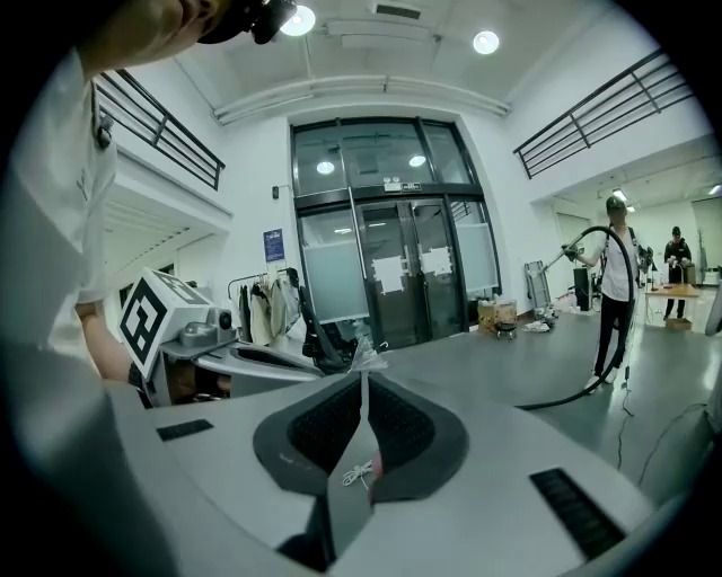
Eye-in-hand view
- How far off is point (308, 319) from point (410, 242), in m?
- 2.01 m
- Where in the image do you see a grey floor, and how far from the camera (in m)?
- (473, 367), 1.76 m
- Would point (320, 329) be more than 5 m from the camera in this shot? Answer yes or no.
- No
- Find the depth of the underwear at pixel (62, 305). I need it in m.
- This photo doesn't show any underwear.
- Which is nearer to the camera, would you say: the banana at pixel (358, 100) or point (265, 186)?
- I don't see any banana in this image.
